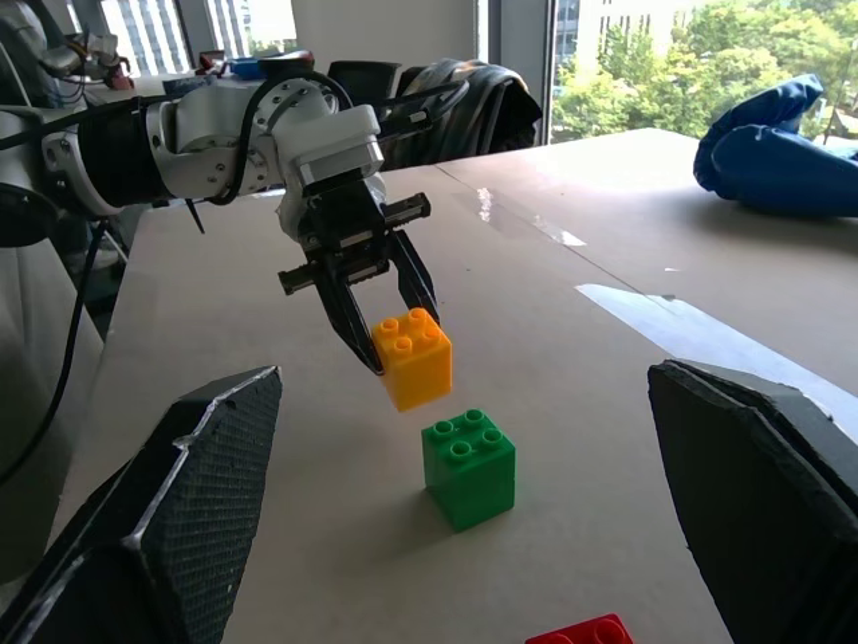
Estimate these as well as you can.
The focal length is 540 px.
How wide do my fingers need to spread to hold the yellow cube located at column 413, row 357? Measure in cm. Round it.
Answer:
The yellow cube located at column 413, row 357 is roughly 3 cm across.
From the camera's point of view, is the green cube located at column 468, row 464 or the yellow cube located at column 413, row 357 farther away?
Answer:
Of the yellow cube located at column 413, row 357 and the green cube located at column 468, row 464, the one sitting further away is the yellow cube.
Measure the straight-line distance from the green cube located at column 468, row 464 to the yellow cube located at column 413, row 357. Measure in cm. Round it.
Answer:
The yellow cube located at column 413, row 357 lies at a distance from the green cube located at column 468, row 464 of about 7 cm.
